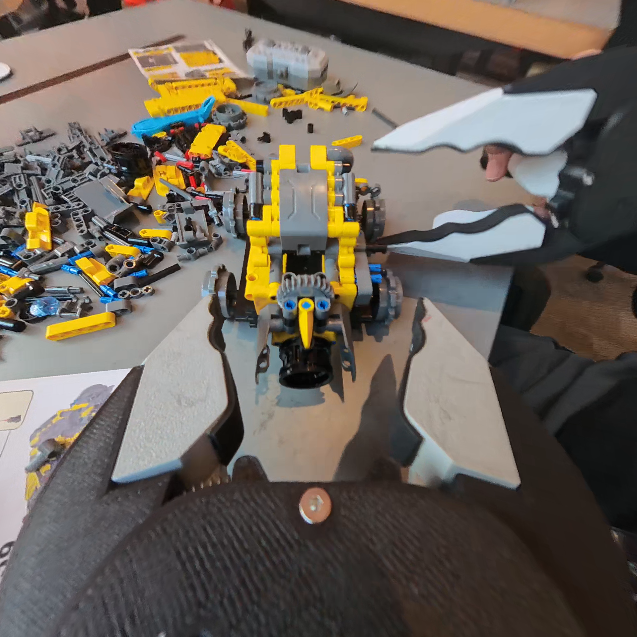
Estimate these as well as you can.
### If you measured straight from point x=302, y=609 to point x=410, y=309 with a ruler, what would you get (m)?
about 0.192 m

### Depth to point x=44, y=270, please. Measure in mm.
about 200 mm

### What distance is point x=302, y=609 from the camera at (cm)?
about 3.9 cm

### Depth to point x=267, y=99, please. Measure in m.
about 0.346 m

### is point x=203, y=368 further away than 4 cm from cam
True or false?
true

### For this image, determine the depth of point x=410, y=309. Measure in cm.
about 20.9 cm

